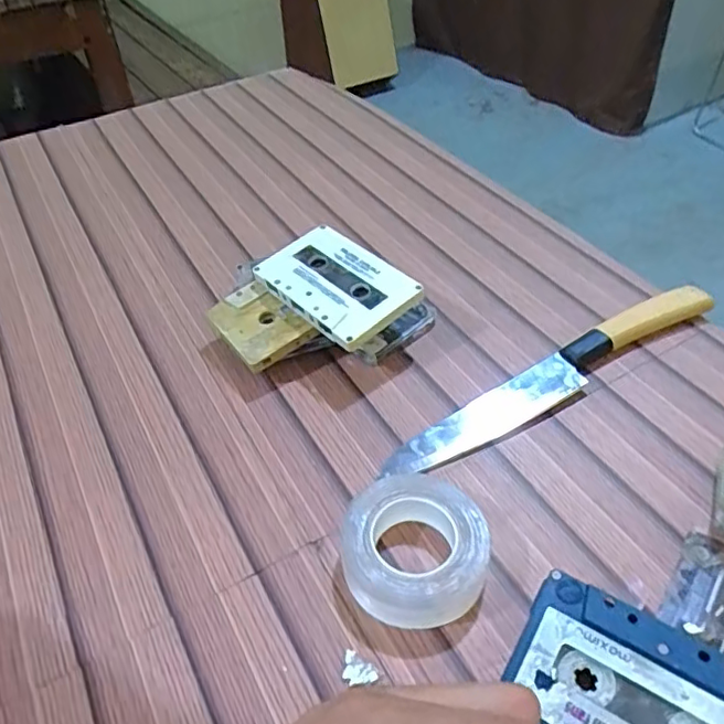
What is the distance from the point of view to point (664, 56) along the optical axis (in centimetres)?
213.3

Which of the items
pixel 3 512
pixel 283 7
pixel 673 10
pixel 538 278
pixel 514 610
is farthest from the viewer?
pixel 283 7

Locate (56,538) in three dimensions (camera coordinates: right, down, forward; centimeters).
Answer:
(-15.8, 9.1, 33.2)

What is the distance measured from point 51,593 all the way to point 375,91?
266.6cm

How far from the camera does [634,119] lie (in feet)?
7.42

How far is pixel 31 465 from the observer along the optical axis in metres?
0.37

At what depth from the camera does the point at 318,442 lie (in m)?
0.37

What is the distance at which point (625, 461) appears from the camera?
351 millimetres

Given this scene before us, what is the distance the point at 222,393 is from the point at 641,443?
0.25 metres

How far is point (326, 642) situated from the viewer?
0.29 meters

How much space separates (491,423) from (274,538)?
13.8 centimetres

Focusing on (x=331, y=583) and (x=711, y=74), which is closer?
(x=331, y=583)

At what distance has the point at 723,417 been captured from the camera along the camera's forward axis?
1.187ft

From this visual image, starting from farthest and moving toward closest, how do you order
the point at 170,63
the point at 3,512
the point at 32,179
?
the point at 170,63
the point at 32,179
the point at 3,512

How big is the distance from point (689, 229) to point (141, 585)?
6.316ft

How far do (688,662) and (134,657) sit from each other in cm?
23.3

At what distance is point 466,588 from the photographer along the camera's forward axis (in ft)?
0.96

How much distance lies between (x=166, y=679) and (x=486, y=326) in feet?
0.92

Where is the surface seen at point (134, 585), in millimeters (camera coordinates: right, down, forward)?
(-111, 109, 311)

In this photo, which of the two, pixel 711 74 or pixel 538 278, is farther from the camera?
pixel 711 74

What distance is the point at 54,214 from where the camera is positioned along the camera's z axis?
0.56m

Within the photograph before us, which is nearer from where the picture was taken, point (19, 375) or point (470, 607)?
point (470, 607)

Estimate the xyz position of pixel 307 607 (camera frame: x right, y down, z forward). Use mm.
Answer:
(-26, 115, 300)
